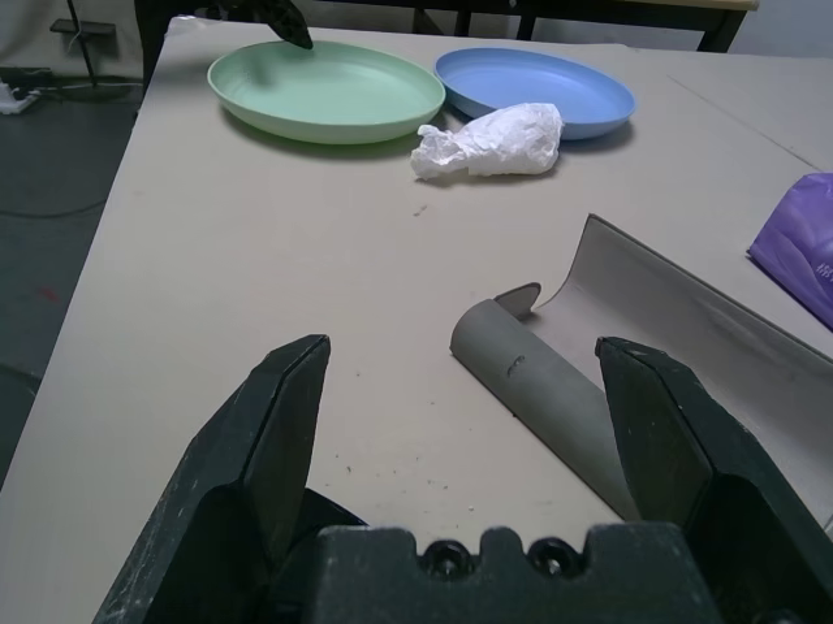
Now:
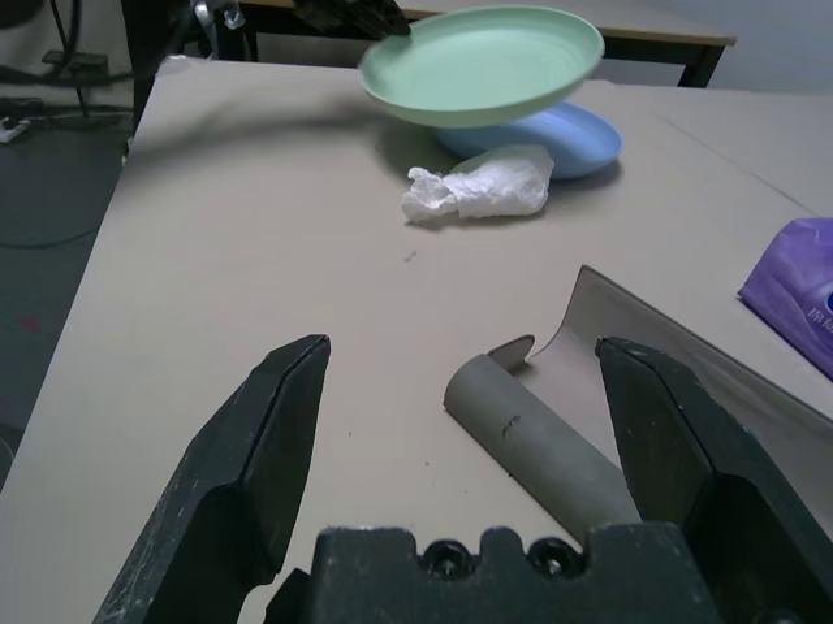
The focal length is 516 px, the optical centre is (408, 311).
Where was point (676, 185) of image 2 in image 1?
[688, 146]
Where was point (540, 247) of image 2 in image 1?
[549, 204]
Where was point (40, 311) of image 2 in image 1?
[55, 280]
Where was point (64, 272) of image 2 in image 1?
[77, 242]
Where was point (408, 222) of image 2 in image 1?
[417, 179]
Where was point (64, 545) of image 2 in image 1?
[86, 468]
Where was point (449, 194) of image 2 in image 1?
[459, 151]
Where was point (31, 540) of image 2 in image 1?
[56, 462]
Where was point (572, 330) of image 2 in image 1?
[577, 282]
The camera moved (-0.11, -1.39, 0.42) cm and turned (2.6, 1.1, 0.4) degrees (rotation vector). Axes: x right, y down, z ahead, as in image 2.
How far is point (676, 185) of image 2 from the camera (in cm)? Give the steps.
In image 1: (688, 146)
Lens distortion: small
Without the rotation = (688, 146) rotated by (-2.6, -1.1, -0.4) degrees = (671, 171)
Parallax in y = 171 − 185 = -14 px
Pixels from centre = 171 − 311 = -140 px
Depth = (focal length × move down − pixels from centre × move ahead) ÷ parallax = (516 × (-1.39) − (-140) × 0.42) ÷ (-14) = (-717.24 − (-58.8)) ÷ (-14) = -658.44 ÷ (-14) = 47.0 cm
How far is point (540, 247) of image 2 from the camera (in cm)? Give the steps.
In image 1: (549, 204)
Lens distortion: small
Without the rotation = (549, 204) rotated by (-2.6, -1.1, -0.4) degrees = (537, 228)
Parallax in y = 228 − 247 = -19 px
Pixels from centre = 228 − 311 = -83 px
Depth = (focal length × move down − pixels from centre × move ahead) ÷ parallax = (516 × (-1.39) − (-83) × 0.42) ÷ (-19) = (-717.24 − (-34.86)) ÷ (-19) = -682.38 ÷ (-19) = 35.9 cm
